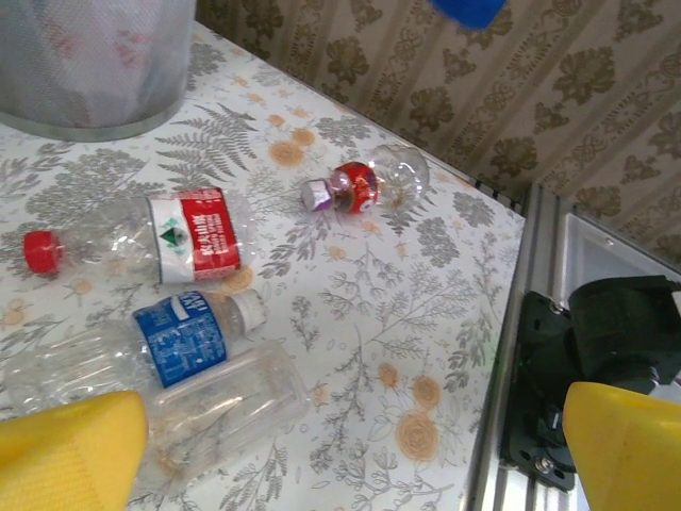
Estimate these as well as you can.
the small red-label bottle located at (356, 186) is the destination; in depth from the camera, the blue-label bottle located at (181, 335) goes farther
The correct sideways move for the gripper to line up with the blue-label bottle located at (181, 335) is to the left.
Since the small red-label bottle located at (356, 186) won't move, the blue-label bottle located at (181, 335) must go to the right in the image to meet it.
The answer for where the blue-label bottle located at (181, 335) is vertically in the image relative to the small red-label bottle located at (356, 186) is down.
